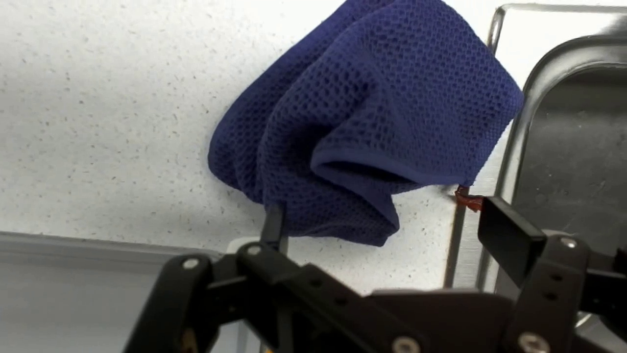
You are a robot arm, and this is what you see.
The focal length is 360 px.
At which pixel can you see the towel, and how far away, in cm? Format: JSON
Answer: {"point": [411, 103], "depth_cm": 21}
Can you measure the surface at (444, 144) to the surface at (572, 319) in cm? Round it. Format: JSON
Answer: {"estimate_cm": 15}
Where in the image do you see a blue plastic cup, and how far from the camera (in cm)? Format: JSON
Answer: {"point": null, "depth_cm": null}
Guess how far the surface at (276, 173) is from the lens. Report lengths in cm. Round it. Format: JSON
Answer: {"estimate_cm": 20}
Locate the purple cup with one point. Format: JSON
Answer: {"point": null}
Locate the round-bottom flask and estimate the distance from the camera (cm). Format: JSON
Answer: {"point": null, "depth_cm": null}
